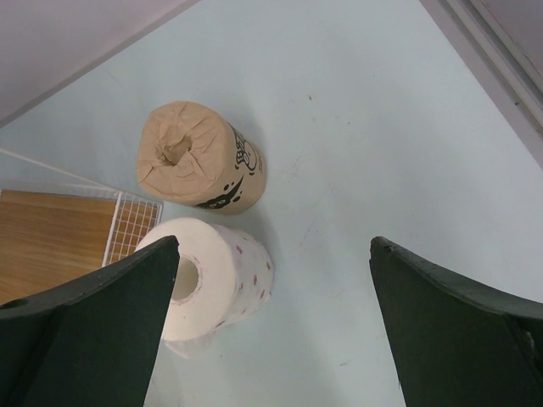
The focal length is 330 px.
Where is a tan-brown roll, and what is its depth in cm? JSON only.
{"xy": [197, 161], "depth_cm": 30.3}
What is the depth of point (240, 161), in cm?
32.9
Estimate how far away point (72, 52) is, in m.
0.52
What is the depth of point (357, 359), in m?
0.34
